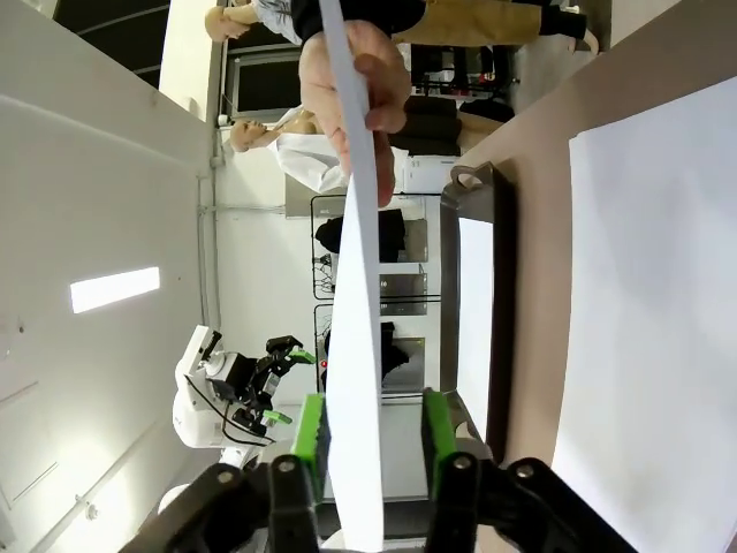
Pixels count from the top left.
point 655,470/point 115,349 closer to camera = Point 655,470
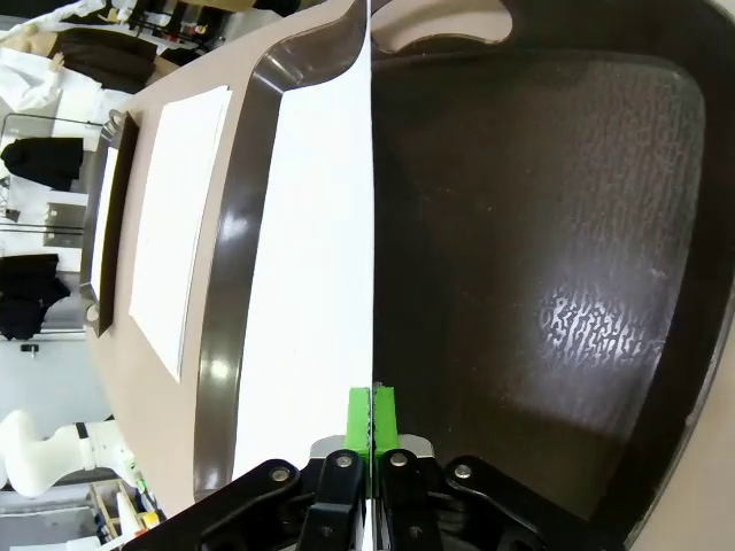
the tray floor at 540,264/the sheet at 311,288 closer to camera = The tray floor
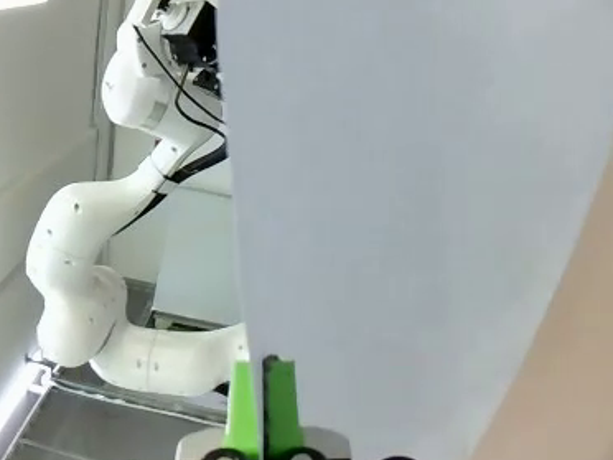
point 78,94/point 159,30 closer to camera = Point 159,30
